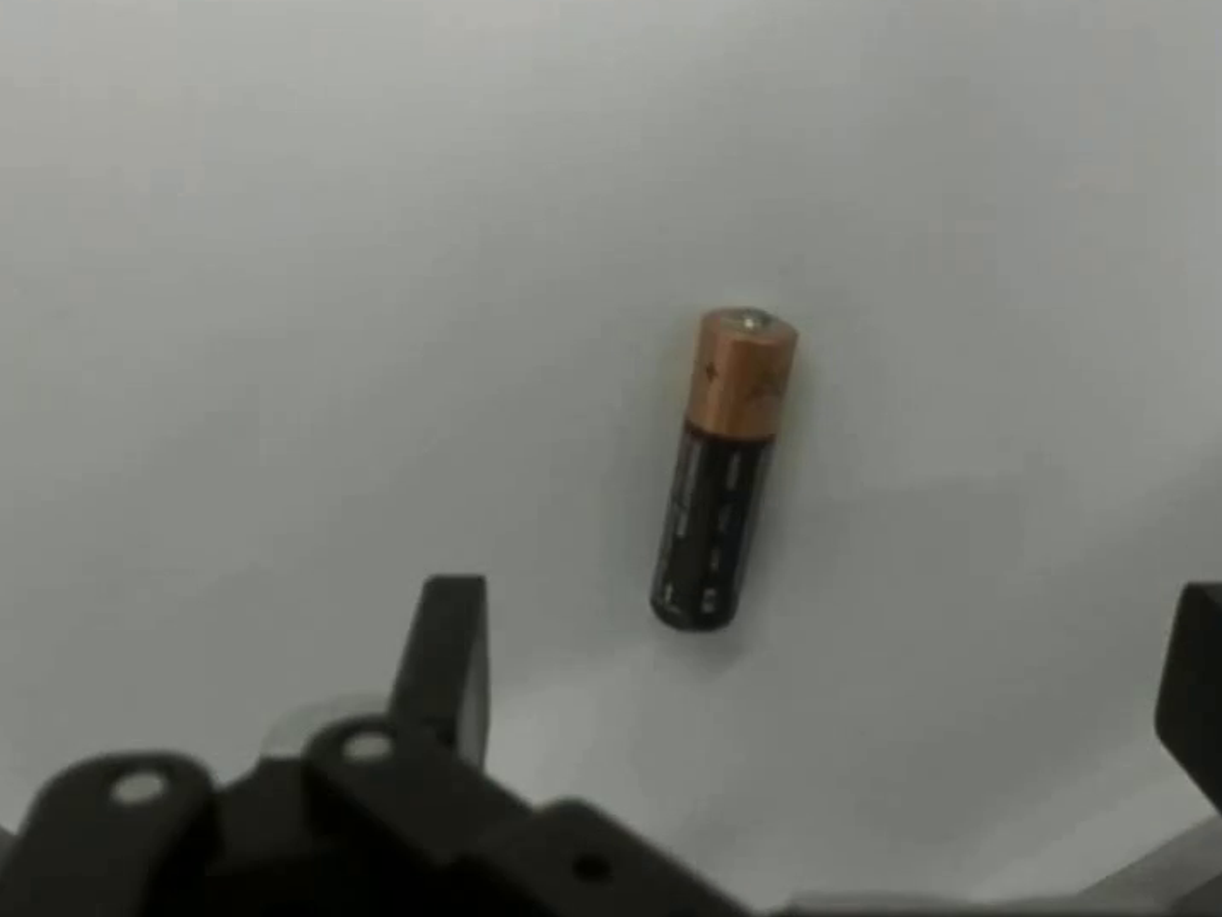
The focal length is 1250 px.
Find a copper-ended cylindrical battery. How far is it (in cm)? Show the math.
Position in the image: (750, 342)
Edge pixels: (694, 630), (753, 309)
Size in pixels = √((753 − 694)² + (630 − 309)²) = 326 px
True size ≈ 4.9 cm
Distance from the camera = focal length × true size ÷ size in pixels = 1250 × 4.9 ÷ 326 = 18.8 cm
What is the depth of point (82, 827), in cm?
10.1
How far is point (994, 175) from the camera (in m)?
0.172
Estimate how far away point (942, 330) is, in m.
0.182
